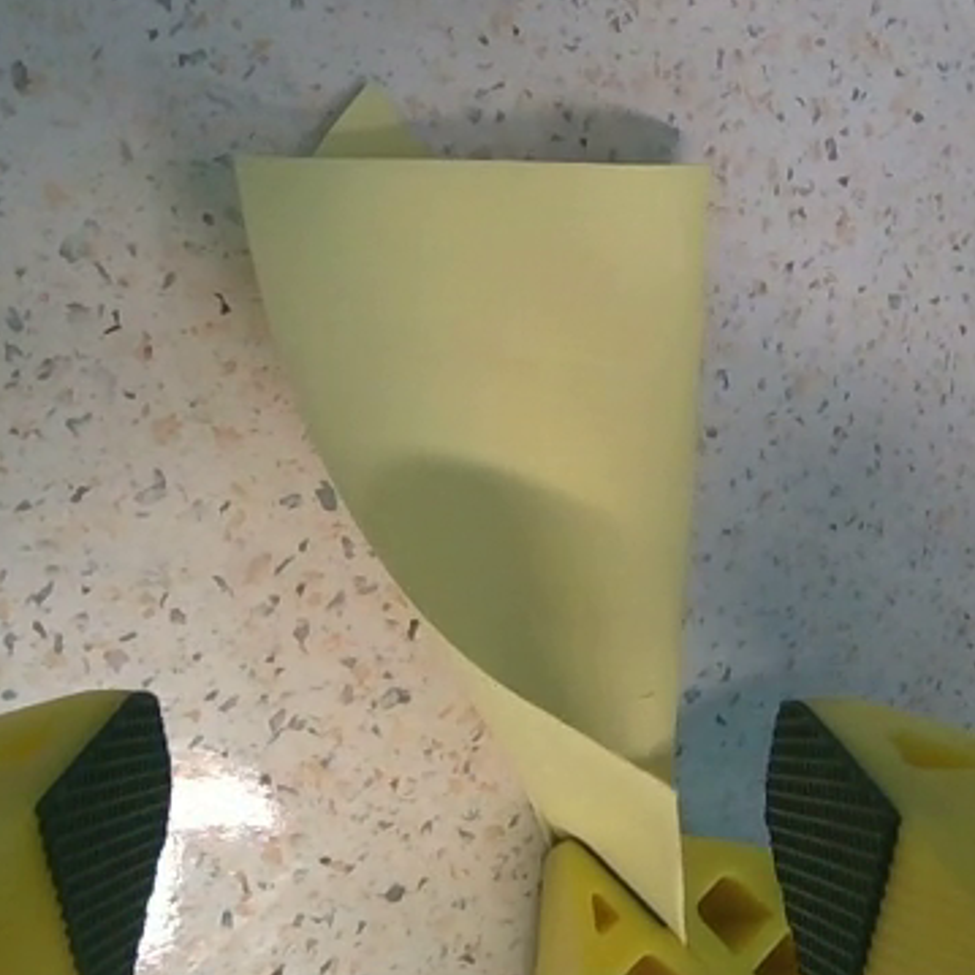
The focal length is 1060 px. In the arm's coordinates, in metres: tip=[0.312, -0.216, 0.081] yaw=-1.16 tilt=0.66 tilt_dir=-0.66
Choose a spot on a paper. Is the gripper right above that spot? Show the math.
Paper: at (509, 414)
Where the gripper would land: (189, 525)
Gap right in the image ≈ 0.052 m
Gap up in the image ≈ 0.011 m
Image right, in the arm's axes = (cos(yaw), sin(yaw)) = (cos(-1.16), sin(-1.16)) = (0.399, -0.917)
Image up, in the arm's axes = (-sin(yaw), cos(yaw)) = (0.917, 0.399)
Move = gap right × image right + gap up × image up = 0.052 × (0.399, -0.917) + 0.011 × (0.917, 0.399) = (0.031, -0.043) m
Target = tip + move = (0.312, -0.216) + (0.031, -0.043) = (0.343, -0.259) m
Distance to move = √(0.031² + (-0.043)²) = 0.053 m
Lined up (within 0.02 m)? 0.053 ≥ 0.02, so no
